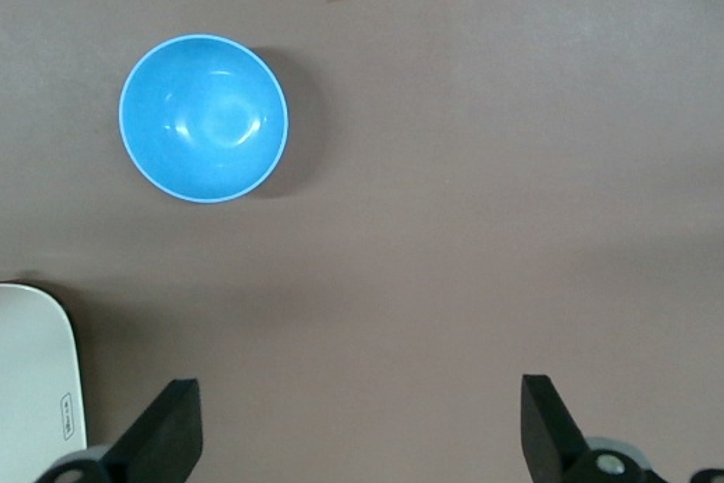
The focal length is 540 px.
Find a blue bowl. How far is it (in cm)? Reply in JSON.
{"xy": [202, 102], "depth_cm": 47.4}
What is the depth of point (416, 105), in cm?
49.1
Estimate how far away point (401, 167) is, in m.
0.499
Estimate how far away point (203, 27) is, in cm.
47.6
